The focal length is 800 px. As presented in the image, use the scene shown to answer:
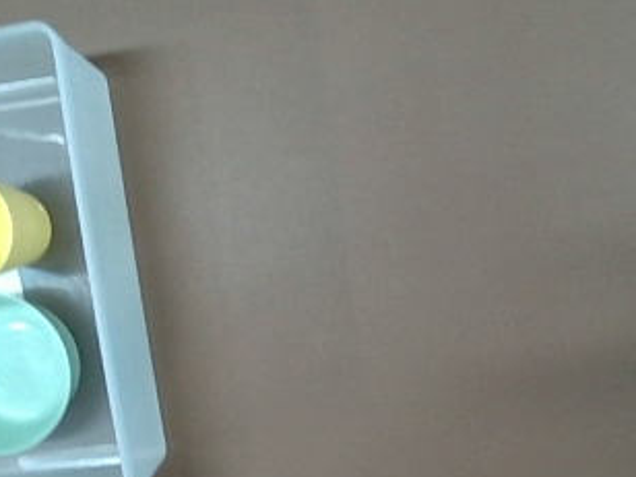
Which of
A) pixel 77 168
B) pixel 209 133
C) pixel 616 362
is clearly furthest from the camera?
pixel 209 133

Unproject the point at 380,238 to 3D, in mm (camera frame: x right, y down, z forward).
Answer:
(47, 1, 592)

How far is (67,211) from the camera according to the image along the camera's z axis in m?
0.625

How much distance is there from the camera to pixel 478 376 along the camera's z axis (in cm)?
58.4

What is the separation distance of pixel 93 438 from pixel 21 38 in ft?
0.977

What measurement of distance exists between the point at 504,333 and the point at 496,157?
0.128 metres

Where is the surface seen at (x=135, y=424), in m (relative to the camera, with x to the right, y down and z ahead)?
(-0.126, 0.129, 0.552)

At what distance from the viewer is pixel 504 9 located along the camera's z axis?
0.580m

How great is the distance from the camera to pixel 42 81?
624mm

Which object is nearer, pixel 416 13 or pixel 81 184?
pixel 81 184

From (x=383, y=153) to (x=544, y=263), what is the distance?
14.2 centimetres

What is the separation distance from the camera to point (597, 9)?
572 mm

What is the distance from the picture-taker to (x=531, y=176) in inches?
22.75

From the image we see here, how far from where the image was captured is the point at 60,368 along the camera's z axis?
621 mm

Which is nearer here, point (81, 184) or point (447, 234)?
point (81, 184)

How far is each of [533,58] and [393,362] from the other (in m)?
0.241

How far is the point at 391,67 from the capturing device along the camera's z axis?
1.938ft

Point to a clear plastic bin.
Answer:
(102, 228)
